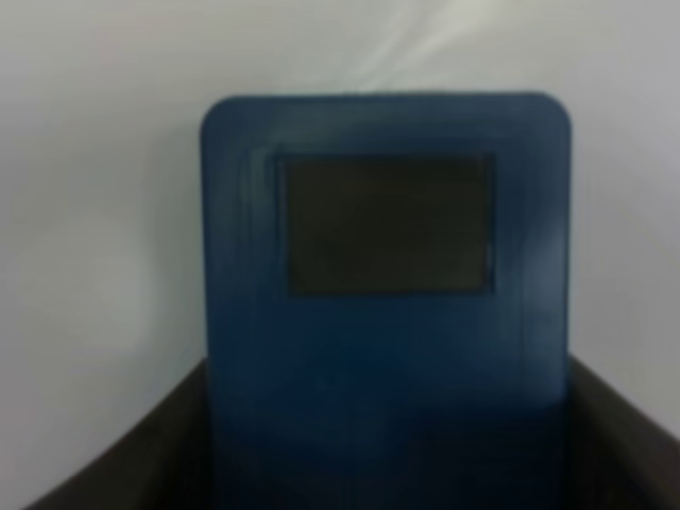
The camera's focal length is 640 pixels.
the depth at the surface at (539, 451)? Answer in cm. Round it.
9 cm

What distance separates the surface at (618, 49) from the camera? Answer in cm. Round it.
15 cm

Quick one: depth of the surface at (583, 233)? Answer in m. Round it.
0.15 m

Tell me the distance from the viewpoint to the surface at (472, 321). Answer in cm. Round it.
9 cm

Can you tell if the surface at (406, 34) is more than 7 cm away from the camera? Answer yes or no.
yes

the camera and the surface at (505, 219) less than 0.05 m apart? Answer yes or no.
no

